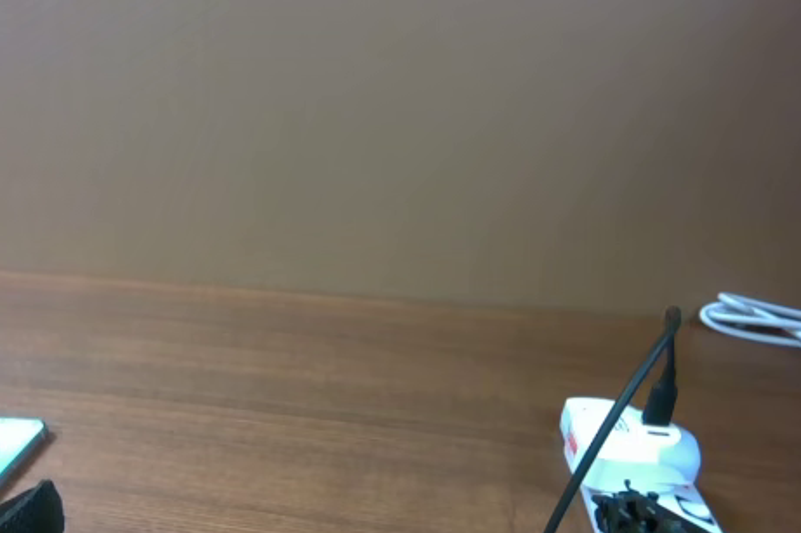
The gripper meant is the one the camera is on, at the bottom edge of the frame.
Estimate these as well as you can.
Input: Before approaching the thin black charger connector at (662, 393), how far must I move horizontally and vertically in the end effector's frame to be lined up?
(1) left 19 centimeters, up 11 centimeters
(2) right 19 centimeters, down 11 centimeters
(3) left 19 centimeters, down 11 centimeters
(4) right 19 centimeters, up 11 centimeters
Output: 2
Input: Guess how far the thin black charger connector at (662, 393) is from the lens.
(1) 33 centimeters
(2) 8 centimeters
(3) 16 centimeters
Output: 1
